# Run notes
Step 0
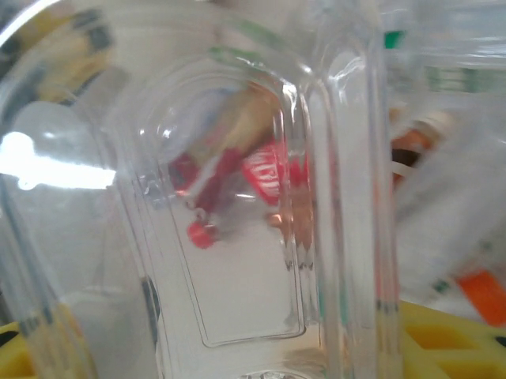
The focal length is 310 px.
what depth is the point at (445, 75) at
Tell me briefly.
About 24.8 centimeters from the camera.
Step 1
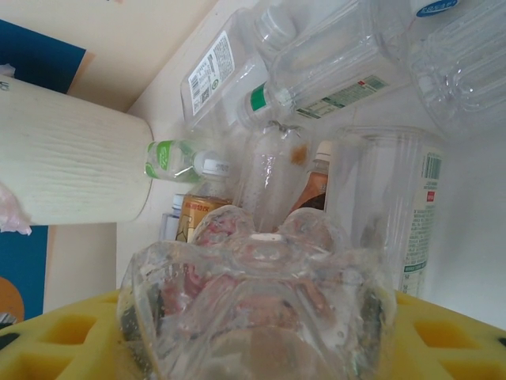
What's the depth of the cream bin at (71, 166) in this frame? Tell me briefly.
Looks like 48.8 centimeters.
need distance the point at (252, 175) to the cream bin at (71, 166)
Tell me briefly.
Looks like 34.3 centimeters.
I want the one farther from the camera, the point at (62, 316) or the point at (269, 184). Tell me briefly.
Farther: the point at (269, 184)
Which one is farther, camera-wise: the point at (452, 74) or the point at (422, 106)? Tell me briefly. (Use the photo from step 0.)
The point at (422, 106) is the more distant one.
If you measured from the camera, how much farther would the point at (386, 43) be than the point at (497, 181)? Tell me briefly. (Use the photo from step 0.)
Approximately 6.4 centimeters.
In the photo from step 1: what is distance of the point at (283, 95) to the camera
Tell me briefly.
Depth: 27.5 centimeters.
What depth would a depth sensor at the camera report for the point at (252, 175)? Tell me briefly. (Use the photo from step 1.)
It's about 30.0 centimeters away.
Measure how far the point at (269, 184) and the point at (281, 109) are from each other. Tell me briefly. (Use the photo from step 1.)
They're about 7.2 centimeters apart.
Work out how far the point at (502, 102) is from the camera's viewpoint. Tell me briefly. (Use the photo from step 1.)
The depth is 18.8 centimeters.
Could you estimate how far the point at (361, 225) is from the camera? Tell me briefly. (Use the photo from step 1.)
I'd estimate 19.1 centimeters.
